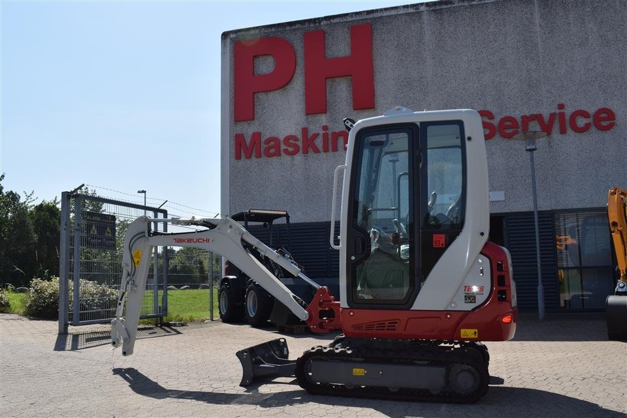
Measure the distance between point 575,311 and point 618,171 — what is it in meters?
3.62

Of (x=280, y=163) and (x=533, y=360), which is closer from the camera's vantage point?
(x=533, y=360)

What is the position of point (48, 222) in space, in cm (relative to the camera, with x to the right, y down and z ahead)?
(-2692, 134, 6209)

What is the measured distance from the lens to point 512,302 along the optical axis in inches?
241

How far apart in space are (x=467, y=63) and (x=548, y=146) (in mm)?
3049

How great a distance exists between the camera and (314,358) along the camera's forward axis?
6508 mm

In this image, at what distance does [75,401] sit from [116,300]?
5.90m

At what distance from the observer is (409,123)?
6.45 m

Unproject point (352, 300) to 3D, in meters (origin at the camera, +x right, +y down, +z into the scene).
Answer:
(0.41, 0.96, 6.45)

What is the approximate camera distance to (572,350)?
9789 millimetres

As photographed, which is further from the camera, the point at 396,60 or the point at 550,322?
the point at 396,60

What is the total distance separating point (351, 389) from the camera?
6457mm

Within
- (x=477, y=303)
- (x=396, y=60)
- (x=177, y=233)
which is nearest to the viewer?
(x=477, y=303)

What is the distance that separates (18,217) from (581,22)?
53815mm

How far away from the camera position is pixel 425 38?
1672 centimetres

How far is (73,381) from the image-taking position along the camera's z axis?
749 cm

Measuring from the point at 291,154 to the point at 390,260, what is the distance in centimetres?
1132

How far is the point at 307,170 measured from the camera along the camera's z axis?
1720cm

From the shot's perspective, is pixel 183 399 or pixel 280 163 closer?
pixel 183 399

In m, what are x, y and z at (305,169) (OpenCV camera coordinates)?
(-0.22, -1.11, 17.22)

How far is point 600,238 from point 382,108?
6.53 metres

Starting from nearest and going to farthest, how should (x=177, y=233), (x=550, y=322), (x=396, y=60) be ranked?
(x=177, y=233), (x=550, y=322), (x=396, y=60)

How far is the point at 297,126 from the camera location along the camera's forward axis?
57.2 feet
